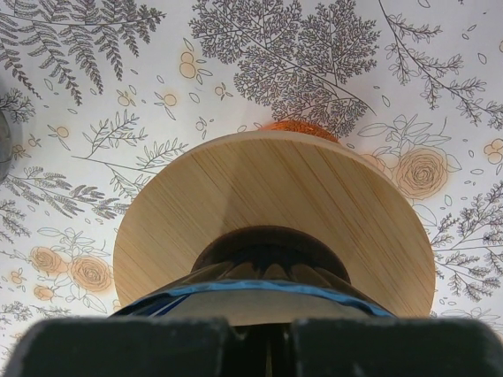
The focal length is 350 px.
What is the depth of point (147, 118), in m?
0.248
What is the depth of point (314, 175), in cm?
10.9
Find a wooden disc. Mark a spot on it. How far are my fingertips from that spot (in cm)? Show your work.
Where the fingertips would meet: at (267, 254), depth ≈ 14.9 cm
Wooden disc: at (294, 180), depth ≈ 11.0 cm
Ahead = object depth - fingertip depth = 11.0 - 14.9 = -3.9 cm
Right of the fingertips ≈ 0.9 cm
Down from the fingertips ≈ -2.8 cm
Total distance = sqrt(ahead^2 + right^2 + down^2) = sqrt((-3.9)^2 + 0.9^2 + (-2.8)^2) = 4.9 cm
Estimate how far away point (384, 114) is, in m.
0.235
